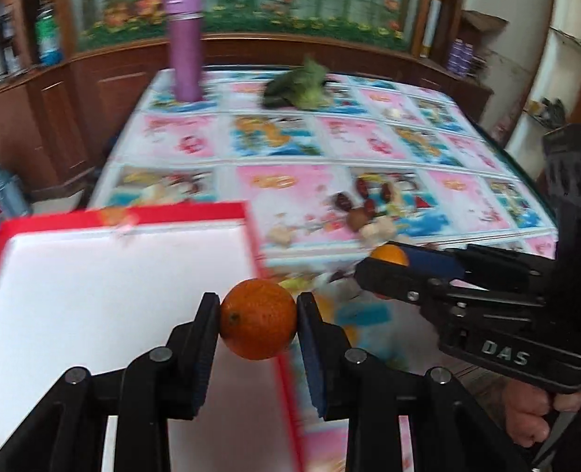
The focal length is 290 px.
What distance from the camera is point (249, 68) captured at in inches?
24.09

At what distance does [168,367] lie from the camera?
0.070 meters

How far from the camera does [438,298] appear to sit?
0.117 meters

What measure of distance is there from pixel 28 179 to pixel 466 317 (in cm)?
177.8

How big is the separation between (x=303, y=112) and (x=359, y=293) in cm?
35.5

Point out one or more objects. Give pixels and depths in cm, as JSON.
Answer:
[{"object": "purple bottle", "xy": [187, 57], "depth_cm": 40.4}, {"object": "leafy green vegetable", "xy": [299, 85], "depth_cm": 43.5}, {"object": "patterned table", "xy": [353, 141], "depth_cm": 43.3}, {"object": "red-rimmed white tray", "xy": [110, 286], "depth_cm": 20.0}]

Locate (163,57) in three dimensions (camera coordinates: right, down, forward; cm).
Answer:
(-53.8, -79.7, 100.5)

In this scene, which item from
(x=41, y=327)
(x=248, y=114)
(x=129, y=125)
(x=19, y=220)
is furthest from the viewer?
(x=248, y=114)

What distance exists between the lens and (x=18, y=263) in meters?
0.181

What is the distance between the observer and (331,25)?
1.147 m

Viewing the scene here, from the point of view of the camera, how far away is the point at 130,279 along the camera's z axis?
0.687 ft

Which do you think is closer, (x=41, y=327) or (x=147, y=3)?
(x=41, y=327)

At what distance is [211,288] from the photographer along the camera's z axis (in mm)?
223

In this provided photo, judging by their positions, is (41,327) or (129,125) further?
(129,125)

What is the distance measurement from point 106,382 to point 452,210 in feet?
1.360

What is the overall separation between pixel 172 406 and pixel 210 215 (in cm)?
20.7

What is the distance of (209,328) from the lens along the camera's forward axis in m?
0.096

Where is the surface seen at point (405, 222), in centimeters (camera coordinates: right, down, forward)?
(13.8, -1.5, 32.4)
